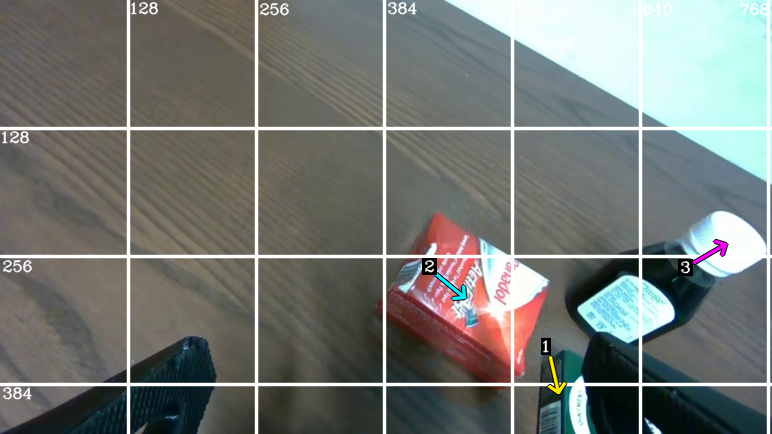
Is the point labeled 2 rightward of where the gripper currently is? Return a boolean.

true

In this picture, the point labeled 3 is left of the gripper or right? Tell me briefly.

Hmm, right.

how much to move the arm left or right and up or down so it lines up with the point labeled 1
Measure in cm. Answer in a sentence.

9.5 centimetres to the right and 10.9 centimetres down should do it.

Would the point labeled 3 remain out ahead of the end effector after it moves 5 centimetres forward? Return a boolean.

true

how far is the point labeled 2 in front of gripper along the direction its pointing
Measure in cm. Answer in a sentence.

That'd be 10.6 centimetres.

